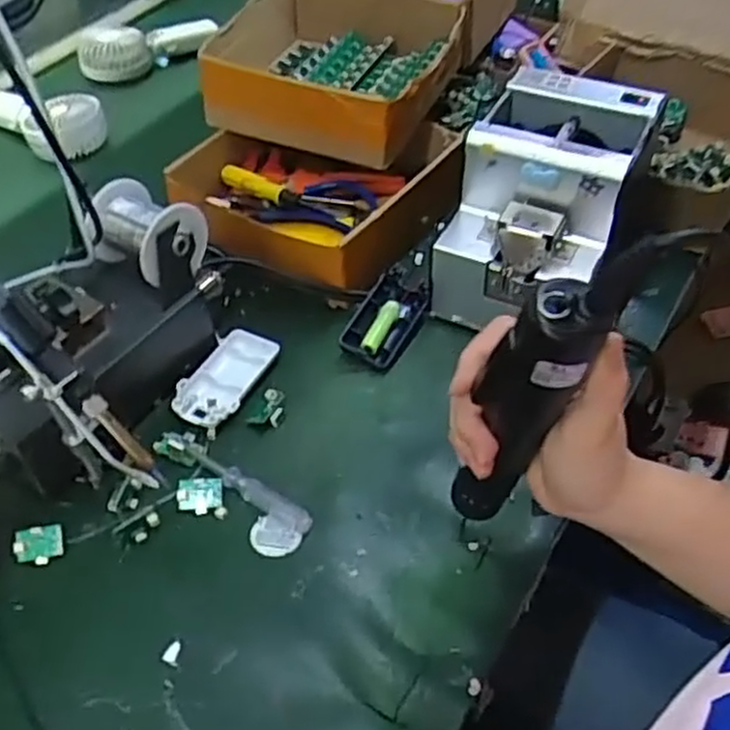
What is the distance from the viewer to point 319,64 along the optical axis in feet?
2.529

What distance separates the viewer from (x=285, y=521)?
52.6cm

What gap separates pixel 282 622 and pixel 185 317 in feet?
0.812

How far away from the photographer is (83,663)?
47.1 cm

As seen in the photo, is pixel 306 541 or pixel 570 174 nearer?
pixel 306 541

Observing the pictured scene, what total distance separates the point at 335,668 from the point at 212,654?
0.250 ft

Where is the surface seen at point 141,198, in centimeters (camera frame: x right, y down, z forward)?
(-16.7, -12.5, 57.7)

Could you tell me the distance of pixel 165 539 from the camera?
527mm

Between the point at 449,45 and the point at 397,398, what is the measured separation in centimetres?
38.0

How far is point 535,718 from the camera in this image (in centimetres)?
67.4

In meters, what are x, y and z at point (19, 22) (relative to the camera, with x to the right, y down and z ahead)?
(-0.539, -0.534, 1.203)

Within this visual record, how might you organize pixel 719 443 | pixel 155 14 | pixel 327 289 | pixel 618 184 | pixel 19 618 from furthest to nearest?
pixel 155 14 → pixel 719 443 → pixel 327 289 → pixel 618 184 → pixel 19 618

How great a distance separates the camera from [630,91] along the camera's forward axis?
2.008 ft

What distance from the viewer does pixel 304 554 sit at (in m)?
0.511

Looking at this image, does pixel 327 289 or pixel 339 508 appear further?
pixel 327 289

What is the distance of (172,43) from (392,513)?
75.6 centimetres

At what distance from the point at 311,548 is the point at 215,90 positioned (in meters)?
0.427

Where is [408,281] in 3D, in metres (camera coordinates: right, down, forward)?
(0.037, -0.070, 0.653)

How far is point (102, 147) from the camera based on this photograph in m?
0.877

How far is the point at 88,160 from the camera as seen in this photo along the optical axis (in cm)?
87.7

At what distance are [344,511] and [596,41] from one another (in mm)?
639

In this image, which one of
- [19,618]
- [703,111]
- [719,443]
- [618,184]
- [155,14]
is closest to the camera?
[19,618]

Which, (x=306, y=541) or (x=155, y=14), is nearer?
(x=306, y=541)
